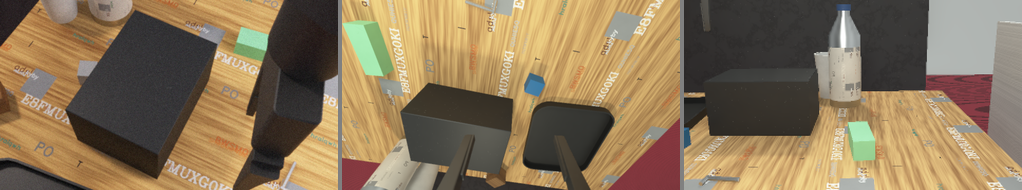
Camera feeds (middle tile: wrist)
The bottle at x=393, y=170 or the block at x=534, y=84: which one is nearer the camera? the block
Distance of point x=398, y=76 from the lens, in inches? 12.5 inches
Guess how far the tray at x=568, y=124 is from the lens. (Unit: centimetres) 36.4 centimetres
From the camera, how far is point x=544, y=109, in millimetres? 343 millimetres
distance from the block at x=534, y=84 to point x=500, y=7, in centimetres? 13.4 centimetres
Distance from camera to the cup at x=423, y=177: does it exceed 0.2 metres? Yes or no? yes
